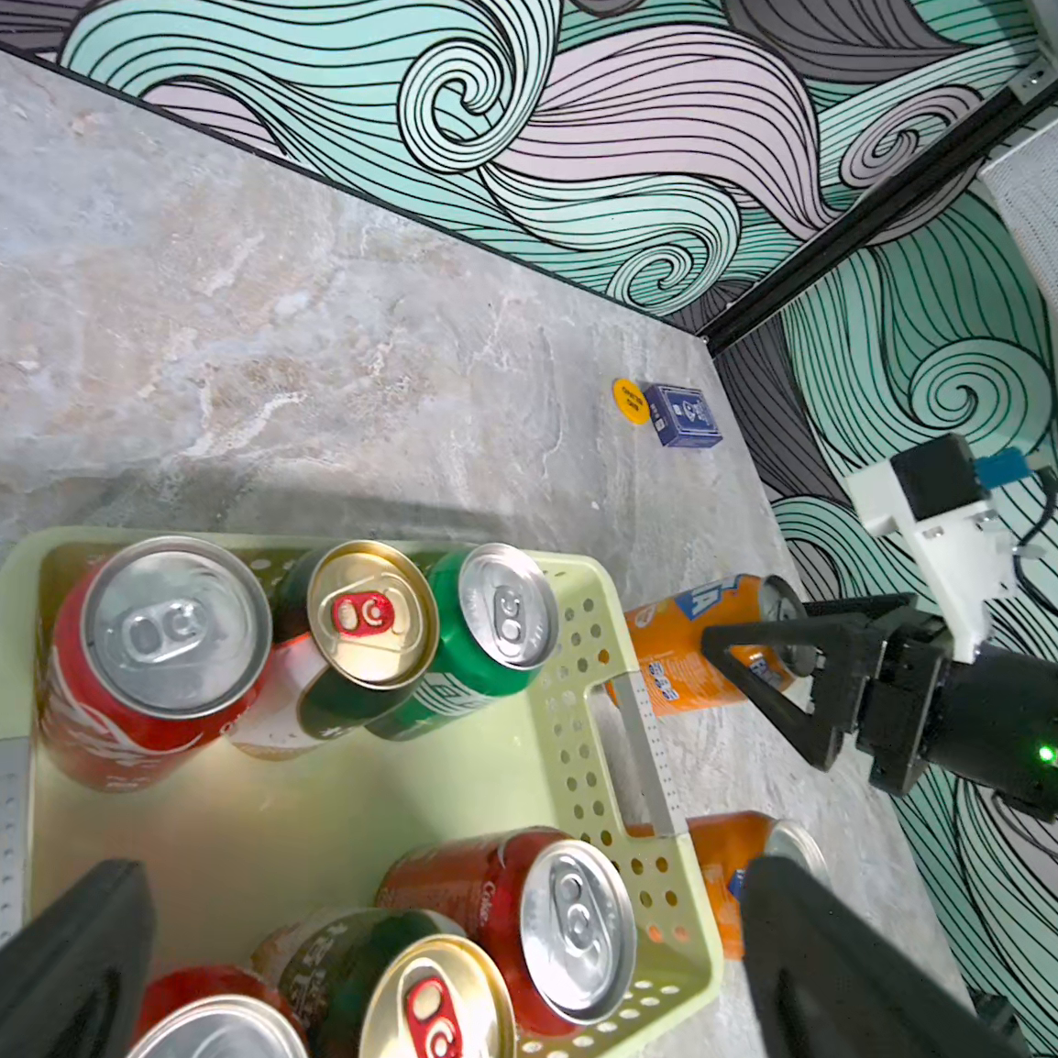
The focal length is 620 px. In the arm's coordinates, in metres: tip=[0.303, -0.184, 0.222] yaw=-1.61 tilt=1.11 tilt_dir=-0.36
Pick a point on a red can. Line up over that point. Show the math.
Red can: at (155, 664)
Spot straight below the gripper: (161, 922)
Error right in the picture ≈ -0.037 m
Error up in the picture ≈ 0.059 m
Picture right, in the arm's axes = (cos(yaw), sin(yaw)) = (cos(-1.61), sin(-1.61)) = (-0.039, -0.999)
Picture up, in the arm's axes = (-sin(yaw), cos(yaw)) = (0.999, -0.039)
Move = error right × picture right + error up × picture up = -0.037 × (-0.039, -0.999) + 0.059 × (0.999, -0.039) = (0.060, 0.035) m
Target = tip + move = (0.303, -0.184) + (0.060, 0.035) = (0.363, -0.149) m
Length of the move = √(0.060² + 0.035²) = 0.069 m
Already lined up (within 0.02 m)? 0.069 ≥ 0.02, so no
